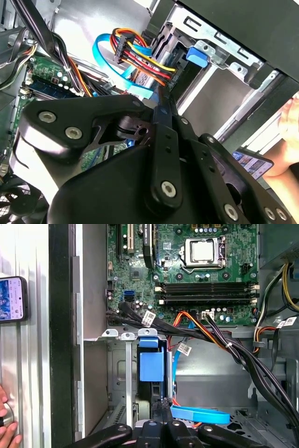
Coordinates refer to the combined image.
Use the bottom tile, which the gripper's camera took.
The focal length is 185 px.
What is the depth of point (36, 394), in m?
0.337
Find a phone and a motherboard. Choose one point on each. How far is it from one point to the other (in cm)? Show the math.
Phone: pixel (12, 298), depth: about 32.3 cm
Motherboard: pixel (187, 280), depth: about 30.1 cm
Difference across the image: about 30.5 cm
Depth difference = 32.3 - 30.1 = 2.2 cm
Distance = sqrt(difference across the image^2 + depth difference^2) = sqrt(30.5^2 + 2.2^2) = 30.6 cm
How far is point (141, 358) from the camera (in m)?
0.166
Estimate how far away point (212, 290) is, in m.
0.291
